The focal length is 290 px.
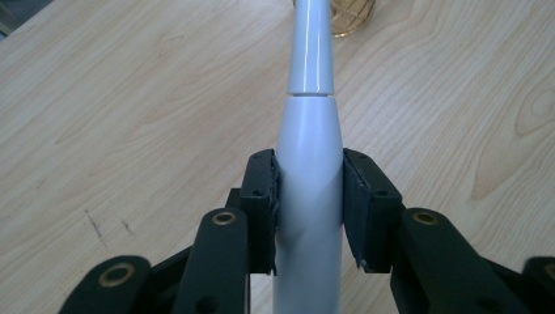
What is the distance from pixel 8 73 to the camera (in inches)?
12.14

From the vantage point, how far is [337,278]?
0.098 metres

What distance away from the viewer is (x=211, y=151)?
0.757ft

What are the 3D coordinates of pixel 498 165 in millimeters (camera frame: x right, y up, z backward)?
(148, -6, -190)

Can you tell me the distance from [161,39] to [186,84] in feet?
0.220

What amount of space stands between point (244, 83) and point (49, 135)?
0.194 m

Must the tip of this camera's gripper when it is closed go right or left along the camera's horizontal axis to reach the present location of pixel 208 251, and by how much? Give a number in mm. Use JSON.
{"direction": "left", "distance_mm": 24}

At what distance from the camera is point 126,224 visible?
221 millimetres

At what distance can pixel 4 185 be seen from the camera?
255mm

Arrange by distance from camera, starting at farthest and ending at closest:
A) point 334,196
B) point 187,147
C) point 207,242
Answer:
point 187,147, point 334,196, point 207,242

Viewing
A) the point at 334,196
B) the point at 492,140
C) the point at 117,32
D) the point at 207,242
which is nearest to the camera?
the point at 207,242

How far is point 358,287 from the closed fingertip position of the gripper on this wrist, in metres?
0.106

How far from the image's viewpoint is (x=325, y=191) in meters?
0.092

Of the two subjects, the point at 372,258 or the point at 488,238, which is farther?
the point at 488,238

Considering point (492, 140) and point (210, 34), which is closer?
point (492, 140)

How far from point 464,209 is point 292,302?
0.478ft

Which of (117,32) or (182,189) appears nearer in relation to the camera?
(182,189)

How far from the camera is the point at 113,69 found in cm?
28.3

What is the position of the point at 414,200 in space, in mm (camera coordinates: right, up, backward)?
(92, -29, -191)

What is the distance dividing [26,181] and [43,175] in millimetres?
17

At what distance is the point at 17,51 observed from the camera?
12.54 inches

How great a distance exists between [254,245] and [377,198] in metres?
0.035

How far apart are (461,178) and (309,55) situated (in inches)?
6.21

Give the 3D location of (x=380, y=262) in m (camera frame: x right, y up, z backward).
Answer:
(0.029, -0.029, -0.079)

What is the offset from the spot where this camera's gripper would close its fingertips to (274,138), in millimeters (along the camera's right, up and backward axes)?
(-12, 23, -111)

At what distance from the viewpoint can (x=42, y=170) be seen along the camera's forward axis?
0.254m

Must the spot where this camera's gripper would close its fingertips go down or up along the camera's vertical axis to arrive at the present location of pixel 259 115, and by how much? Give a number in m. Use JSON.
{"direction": "up", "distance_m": 0.042}
